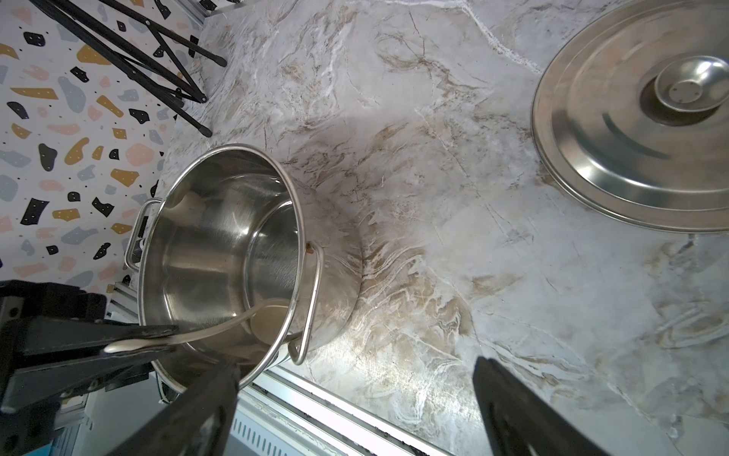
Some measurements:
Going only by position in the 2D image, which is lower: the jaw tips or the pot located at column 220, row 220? The jaw tips are lower in the 2D image.
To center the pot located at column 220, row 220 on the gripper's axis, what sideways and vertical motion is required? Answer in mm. Go 233 millimetres to the left and 93 millimetres down.
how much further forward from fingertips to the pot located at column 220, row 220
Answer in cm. About 31.8 centimetres, forward only.
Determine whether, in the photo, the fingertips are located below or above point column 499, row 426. The fingertips appear above point column 499, row 426 in the photo.
